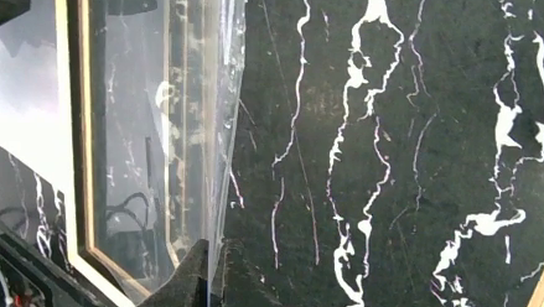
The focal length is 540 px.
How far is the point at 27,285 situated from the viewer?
1.836 ft

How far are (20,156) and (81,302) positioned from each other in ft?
0.486

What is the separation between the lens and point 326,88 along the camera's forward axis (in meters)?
0.248

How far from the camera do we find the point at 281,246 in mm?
290

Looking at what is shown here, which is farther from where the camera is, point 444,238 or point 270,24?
point 270,24

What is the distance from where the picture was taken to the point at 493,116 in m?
0.202

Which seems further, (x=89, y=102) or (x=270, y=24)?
(x=89, y=102)

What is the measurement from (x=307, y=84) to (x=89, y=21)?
18.4cm

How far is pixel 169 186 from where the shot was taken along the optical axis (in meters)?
0.347

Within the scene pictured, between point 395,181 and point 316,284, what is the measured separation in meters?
0.078

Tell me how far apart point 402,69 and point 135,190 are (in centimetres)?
22.0

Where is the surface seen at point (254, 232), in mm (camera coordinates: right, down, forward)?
(-10, 45, 303)

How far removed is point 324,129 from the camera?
254mm

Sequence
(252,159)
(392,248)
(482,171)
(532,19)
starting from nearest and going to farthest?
(532,19) < (482,171) < (392,248) < (252,159)

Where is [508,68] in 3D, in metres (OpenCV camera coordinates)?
(0.083, -0.030, 0.195)

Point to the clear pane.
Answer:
(164, 71)

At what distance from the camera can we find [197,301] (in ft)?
0.308

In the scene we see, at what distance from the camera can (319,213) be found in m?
0.268
